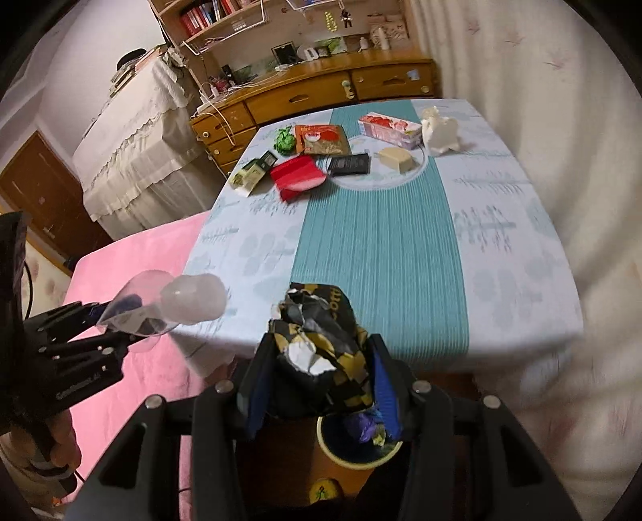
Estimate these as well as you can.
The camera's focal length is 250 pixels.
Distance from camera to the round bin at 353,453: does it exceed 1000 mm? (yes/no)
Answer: No
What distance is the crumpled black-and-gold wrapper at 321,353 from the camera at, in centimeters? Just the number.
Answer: 9.8
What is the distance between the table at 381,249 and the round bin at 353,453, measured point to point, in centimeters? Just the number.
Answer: 64.6
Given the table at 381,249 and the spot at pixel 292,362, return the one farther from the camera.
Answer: table at 381,249
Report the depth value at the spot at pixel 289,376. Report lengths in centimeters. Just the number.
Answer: 9.6
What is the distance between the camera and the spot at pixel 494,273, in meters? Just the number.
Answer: 0.250
